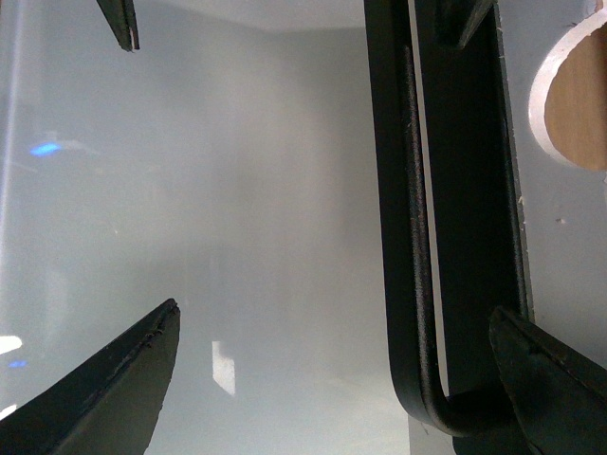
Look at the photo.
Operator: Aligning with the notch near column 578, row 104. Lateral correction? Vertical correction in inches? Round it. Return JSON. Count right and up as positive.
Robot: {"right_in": 6, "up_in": 1}
